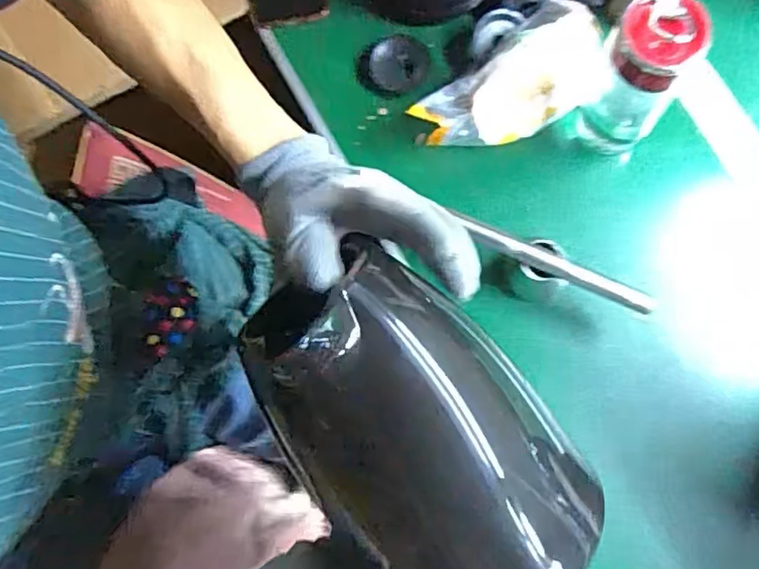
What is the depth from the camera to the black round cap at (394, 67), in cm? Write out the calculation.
Opposite edges: (355, 66), (433, 66)
Real span across the view ≈ 7.6 cm
Apparent span = 433 − 355 = 78 px
Focal length ≈ 600 px
Distance = focal length × real span / apparent span = 600 × 7.6 / 78 = 58.5 cm
